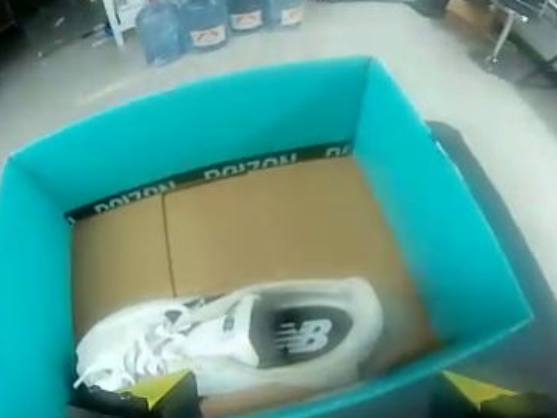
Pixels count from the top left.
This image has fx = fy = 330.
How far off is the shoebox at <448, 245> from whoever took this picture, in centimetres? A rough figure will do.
26

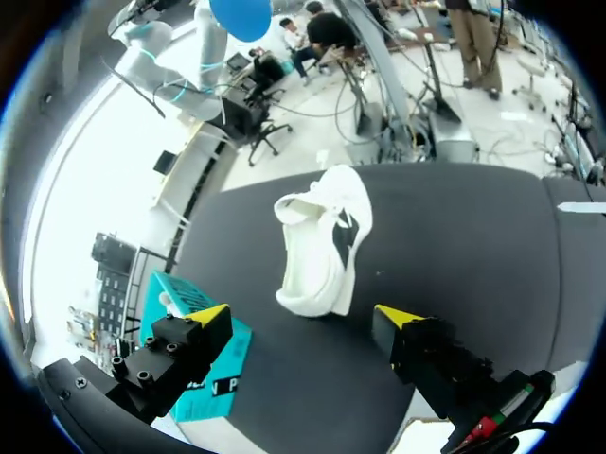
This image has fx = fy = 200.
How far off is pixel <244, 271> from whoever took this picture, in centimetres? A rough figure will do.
49

